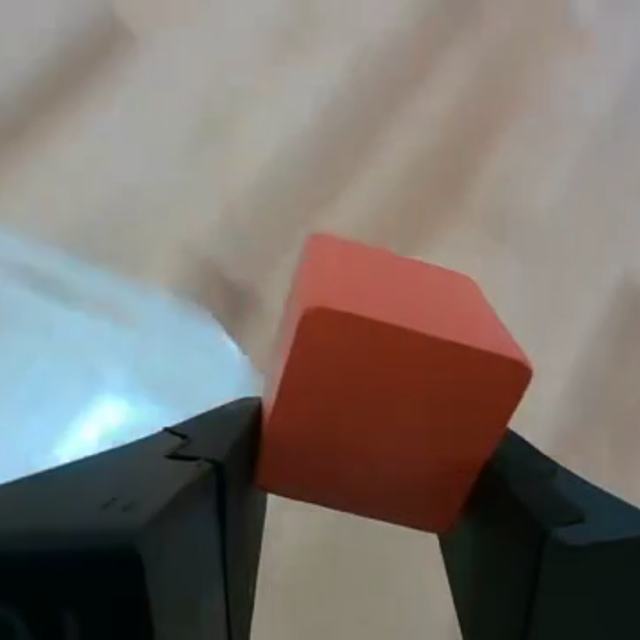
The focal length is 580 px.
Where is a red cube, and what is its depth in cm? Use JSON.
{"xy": [388, 383], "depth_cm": 7.3}
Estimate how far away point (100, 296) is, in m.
0.247
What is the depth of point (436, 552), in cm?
23.0
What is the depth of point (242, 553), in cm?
7.9
